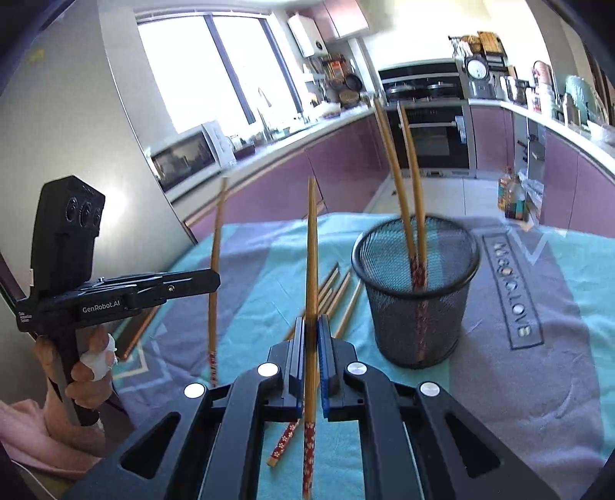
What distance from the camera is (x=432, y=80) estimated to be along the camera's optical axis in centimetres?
149.6

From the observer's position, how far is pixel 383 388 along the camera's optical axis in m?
0.062

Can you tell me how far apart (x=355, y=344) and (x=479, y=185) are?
2199 millimetres

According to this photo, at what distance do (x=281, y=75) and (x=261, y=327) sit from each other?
2.444 metres

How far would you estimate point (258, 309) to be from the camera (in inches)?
11.33

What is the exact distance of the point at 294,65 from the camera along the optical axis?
1.665 m

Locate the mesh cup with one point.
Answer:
(417, 296)

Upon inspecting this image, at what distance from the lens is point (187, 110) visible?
3.623 ft

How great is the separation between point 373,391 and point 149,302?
128 mm

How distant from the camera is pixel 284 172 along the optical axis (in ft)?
3.213

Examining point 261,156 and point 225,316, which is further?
point 261,156

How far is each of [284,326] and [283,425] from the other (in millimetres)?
113

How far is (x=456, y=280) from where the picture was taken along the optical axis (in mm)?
110

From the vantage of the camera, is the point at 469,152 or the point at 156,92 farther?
the point at 469,152

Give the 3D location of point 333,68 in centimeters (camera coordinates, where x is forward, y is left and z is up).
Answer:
(191.8, -26.7, 217.8)

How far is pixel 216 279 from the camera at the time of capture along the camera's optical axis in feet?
0.516

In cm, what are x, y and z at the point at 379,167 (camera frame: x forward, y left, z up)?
(199.6, -65.5, 90.9)

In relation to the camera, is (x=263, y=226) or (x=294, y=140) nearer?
(x=263, y=226)
